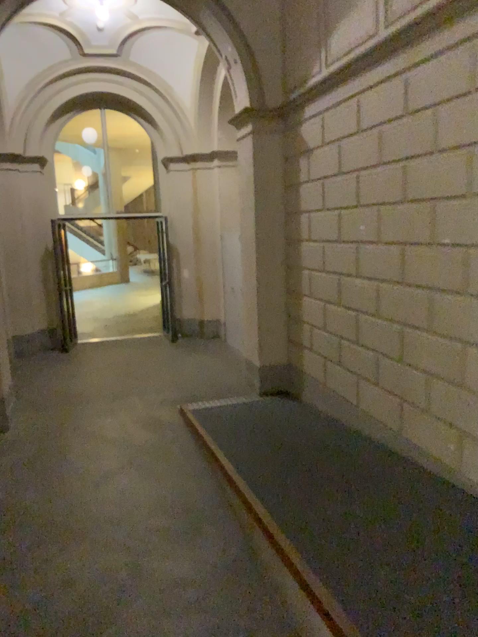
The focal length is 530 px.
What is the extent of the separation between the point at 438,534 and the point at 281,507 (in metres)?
0.88

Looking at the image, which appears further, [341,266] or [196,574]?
[341,266]

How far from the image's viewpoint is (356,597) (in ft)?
7.40

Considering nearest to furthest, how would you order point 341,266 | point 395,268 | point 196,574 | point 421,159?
1. point 196,574
2. point 421,159
3. point 395,268
4. point 341,266

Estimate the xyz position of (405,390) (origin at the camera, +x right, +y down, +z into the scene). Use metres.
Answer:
(1.18, 0.53, 3.80)

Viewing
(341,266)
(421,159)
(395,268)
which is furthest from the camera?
(341,266)

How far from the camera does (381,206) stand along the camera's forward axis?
390 cm

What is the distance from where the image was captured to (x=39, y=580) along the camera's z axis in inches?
118

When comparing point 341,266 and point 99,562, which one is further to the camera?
point 341,266

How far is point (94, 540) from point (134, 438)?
5.23 ft

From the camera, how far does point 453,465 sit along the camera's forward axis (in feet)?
10.9

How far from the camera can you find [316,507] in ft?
10.2

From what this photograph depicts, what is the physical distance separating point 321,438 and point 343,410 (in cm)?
51

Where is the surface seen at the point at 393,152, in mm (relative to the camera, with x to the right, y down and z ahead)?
(1055, -1134, 3674)

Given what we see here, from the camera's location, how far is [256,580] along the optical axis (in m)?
2.91

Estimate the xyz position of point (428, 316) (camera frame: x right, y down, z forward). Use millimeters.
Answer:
(1215, -4, 3447)

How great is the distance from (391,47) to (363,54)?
1.18ft

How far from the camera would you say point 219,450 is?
404cm

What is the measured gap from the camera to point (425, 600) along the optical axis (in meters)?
2.21

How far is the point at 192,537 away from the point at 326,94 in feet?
12.0

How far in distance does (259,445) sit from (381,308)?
4.72 ft

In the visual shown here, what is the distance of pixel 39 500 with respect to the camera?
3.85m
